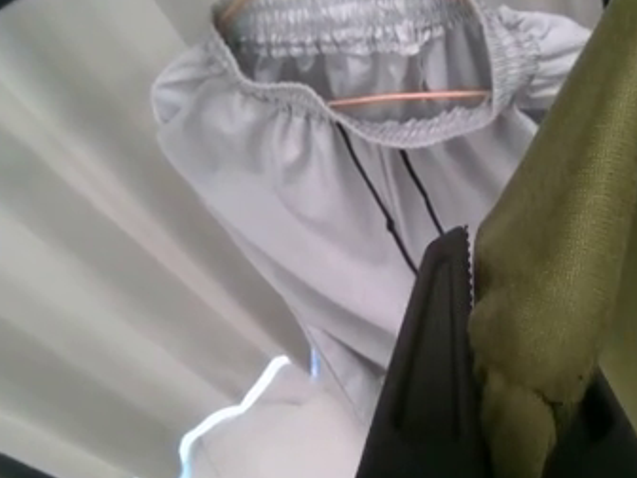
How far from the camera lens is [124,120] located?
3.500 feet

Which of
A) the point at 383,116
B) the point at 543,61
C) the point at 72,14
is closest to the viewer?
the point at 543,61

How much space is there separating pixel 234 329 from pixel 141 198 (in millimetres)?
408

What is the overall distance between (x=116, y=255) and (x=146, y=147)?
21.5 centimetres

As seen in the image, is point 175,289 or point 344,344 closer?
point 344,344

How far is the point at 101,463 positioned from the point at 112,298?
0.385 m

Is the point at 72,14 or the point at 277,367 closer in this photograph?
the point at 72,14

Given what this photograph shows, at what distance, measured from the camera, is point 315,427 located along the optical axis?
144.2 centimetres

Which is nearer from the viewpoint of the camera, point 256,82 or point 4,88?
point 256,82

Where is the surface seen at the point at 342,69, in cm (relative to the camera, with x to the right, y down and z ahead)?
(2.1, -13.6, 50.4)

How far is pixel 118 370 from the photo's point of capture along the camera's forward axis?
4.338ft

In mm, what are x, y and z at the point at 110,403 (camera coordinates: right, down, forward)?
(-423, 343, 1351)

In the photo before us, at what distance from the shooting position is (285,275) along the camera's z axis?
0.698 m

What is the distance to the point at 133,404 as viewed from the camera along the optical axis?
4.551 feet

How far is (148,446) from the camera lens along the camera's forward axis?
56.62 inches

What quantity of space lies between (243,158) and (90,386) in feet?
2.883

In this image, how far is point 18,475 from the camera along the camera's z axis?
516 millimetres

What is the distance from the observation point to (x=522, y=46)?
405mm

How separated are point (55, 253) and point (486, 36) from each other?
92.1 cm

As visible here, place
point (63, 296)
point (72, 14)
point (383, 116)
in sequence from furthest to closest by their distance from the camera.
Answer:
point (63, 296) > point (72, 14) > point (383, 116)

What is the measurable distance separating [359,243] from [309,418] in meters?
0.932

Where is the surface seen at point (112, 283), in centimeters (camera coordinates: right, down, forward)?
(-37.1, 8.4, 121.1)

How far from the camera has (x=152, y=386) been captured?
1.388 m
